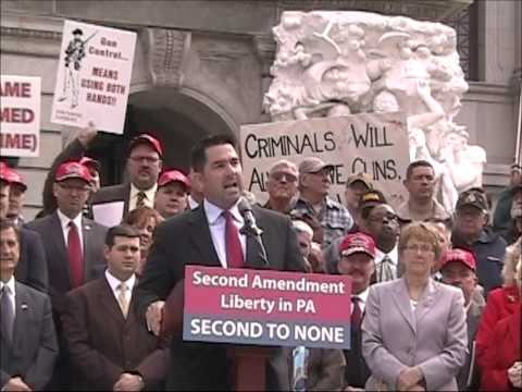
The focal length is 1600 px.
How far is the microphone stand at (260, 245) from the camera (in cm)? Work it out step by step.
Edges: (243, 226), (268, 263)
Physical span ≈ 20.8 cm
Span in pixels = √((268 - 243)² + (263 - 226)²) = 45 px
Distance from the camera = focal length × physical span / span in pixels = 1600 × 20.8 / 45 = 739.6 cm
